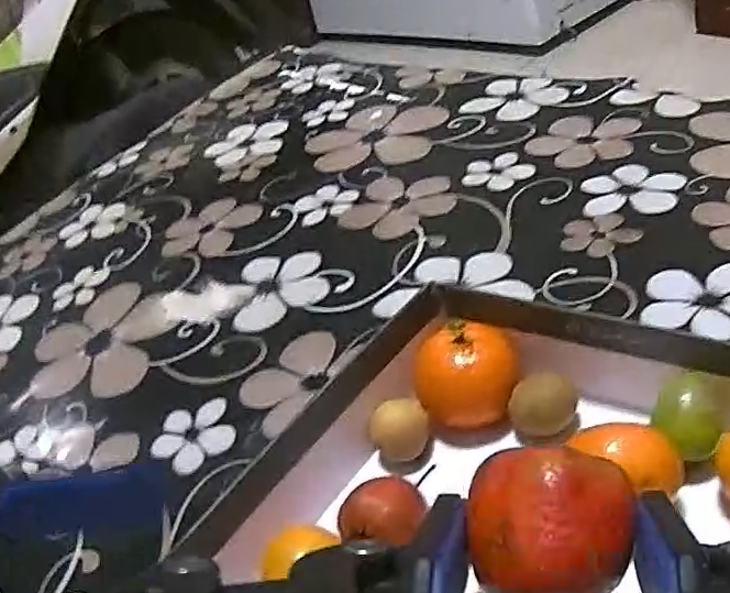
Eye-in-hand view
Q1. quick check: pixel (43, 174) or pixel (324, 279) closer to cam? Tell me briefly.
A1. Looks like pixel (324, 279).

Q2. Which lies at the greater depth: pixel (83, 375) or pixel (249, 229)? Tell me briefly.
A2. The more distant is pixel (249, 229).

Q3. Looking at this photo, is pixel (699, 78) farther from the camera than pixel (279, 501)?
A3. Yes

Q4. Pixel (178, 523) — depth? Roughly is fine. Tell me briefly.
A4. The depth is 329 mm.

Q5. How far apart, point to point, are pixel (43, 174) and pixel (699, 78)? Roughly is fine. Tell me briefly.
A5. ~1295 mm

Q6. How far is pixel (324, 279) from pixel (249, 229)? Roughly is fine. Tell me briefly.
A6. Somewhere around 95 mm.

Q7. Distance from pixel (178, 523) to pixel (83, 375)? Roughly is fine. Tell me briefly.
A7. Looks like 144 mm.

